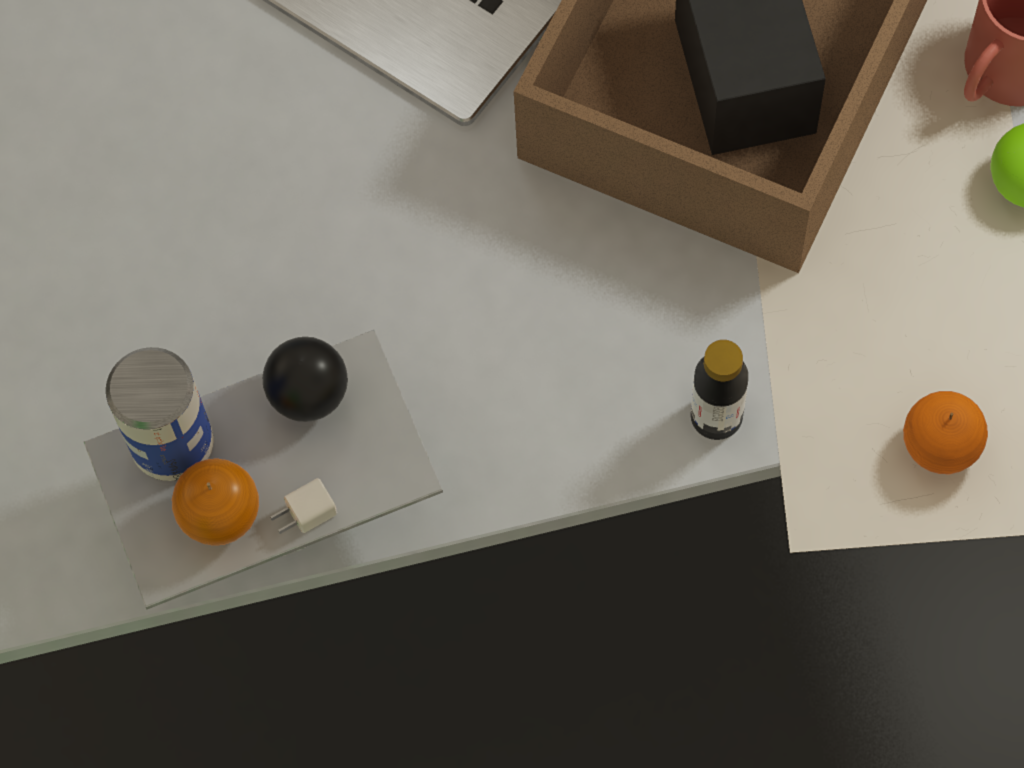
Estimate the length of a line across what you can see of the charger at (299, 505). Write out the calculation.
True size ~ 3.2 cm
Opposite edges: (292, 492), (312, 527)
Size in the image = sqrt((312 - 292)**2 + (527 - 492)**2) = 40 px
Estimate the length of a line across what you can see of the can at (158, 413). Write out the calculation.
True size ~ 6.4 cm
Opposite edges: (121, 431), (199, 395)
Size in the image = sqrt((199 - 121)**2 + (431 - 395)**2) = 86 px
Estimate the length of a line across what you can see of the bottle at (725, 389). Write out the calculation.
True size ~ 4.2 cm
Opposite edges: (693, 386), (746, 392)
Size in the image = sqrt((746 - 693)**2 + (392 - 386)**2) = 53 px
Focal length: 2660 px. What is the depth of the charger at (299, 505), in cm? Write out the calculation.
Distance = focal length * true size / size in the image = 2660 * 3.2 / 40 = 212.8 cm
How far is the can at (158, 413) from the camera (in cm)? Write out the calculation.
Distance = focal length * true size / size in the image = 2660 * 6.4 / 86 = 198.0 cm
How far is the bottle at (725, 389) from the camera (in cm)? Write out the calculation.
Distance = focal length * true size / size in the image = 2660 * 4.2 / 53 = 210.8 cm
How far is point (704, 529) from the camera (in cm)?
289.2
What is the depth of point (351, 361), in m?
2.120
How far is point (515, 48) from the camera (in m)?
2.296
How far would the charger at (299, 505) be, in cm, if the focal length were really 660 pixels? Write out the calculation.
Distance = focal length * true size / size in the image = 660 * 3.2 / 40 = 52.8 cm
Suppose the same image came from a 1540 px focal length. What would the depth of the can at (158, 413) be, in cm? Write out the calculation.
Distance = focal length * true size / size in the image = 1540 * 6.4 / 86 = 114.6 cm
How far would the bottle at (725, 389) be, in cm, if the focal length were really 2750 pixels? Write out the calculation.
Distance = focal length * true size / size in the image = 2750 * 4.2 / 53 = 217.9 cm
